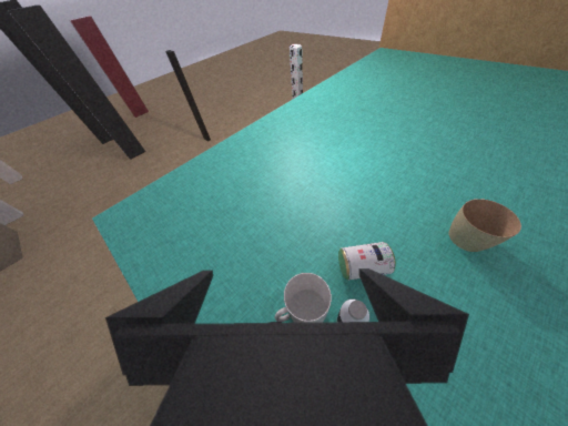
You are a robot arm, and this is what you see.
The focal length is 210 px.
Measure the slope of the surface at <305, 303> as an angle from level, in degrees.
0
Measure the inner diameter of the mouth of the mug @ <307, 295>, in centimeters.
8.8
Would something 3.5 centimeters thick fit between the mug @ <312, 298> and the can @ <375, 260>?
Yes
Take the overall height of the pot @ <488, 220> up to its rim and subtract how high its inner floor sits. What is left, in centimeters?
8.8
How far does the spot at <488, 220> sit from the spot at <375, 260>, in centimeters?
33.1
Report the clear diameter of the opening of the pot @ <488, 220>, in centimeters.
10.5
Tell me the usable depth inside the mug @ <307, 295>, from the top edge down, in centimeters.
9.2
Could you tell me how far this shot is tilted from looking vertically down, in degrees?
39
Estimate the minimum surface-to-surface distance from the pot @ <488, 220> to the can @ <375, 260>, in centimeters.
18.0
